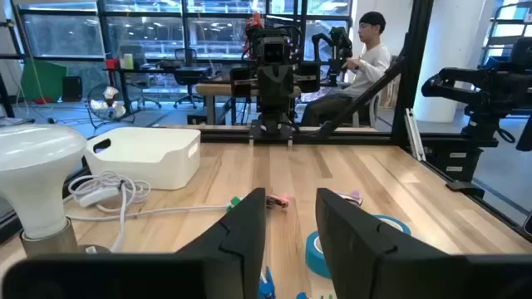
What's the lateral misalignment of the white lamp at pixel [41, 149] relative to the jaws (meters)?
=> Left 0.197 meters
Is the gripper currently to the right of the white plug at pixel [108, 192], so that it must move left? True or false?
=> True
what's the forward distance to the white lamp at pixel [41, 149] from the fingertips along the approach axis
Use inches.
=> 4.3 inches
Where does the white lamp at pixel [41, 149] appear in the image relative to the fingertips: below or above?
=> Above
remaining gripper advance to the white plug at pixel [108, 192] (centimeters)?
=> 29.1 centimeters
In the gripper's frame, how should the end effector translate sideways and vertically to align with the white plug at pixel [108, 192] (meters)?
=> Left 0.272 meters and down 0.155 meters
